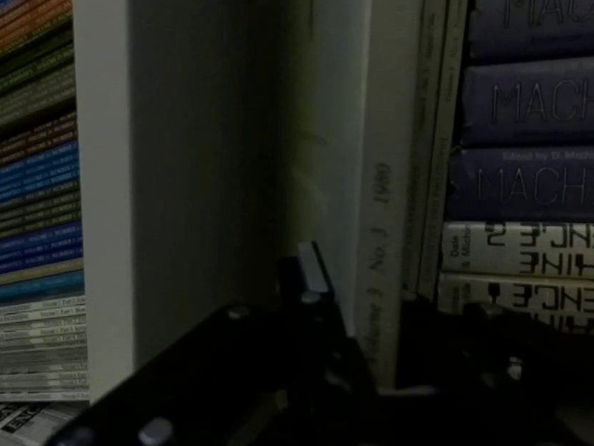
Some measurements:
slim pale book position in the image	(383, 260)
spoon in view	no
